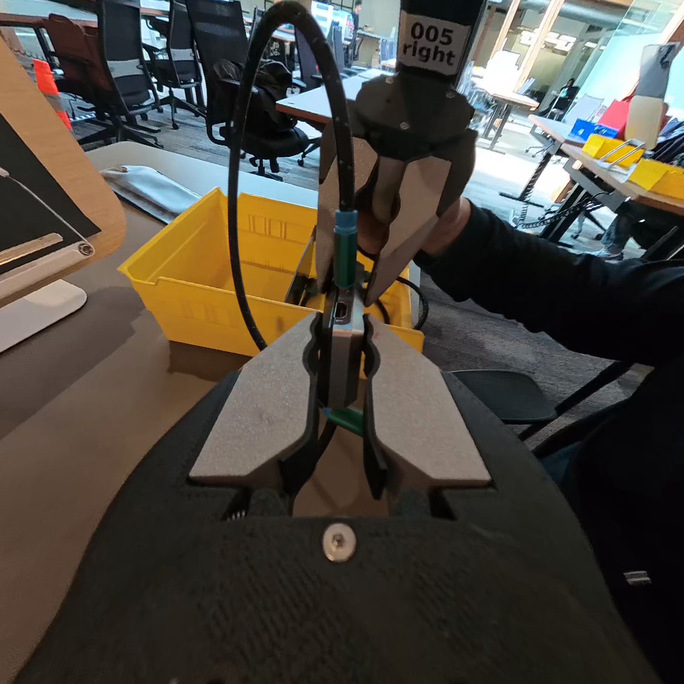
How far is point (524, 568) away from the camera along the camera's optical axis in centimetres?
4.7

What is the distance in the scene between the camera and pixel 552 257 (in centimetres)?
30.3

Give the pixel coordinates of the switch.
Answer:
(342, 355)

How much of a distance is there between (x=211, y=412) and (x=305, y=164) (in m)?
3.483

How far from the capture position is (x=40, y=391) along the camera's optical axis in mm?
270

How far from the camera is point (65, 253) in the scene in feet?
0.869

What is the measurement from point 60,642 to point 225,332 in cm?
28.2

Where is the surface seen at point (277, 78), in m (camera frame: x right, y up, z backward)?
(-0.411, 1.680, -1.832)

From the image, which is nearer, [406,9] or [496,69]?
[406,9]

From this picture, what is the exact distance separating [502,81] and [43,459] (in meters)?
7.133

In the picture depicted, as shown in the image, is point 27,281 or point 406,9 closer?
point 406,9

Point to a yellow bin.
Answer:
[192,274]

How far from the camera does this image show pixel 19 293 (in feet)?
0.822

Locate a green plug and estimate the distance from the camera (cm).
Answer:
(345, 255), 13.0 cm

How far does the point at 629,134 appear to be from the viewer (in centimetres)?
181.5

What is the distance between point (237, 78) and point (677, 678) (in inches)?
99.10

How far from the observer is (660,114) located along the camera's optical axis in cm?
155.1

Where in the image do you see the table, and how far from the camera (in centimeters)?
(92, 388), 28.0 centimeters

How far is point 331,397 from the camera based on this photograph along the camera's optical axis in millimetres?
121

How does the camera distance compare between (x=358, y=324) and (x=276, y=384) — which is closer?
(x=276, y=384)

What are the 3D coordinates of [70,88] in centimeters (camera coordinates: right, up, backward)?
(-182.7, 170.9, -193.3)
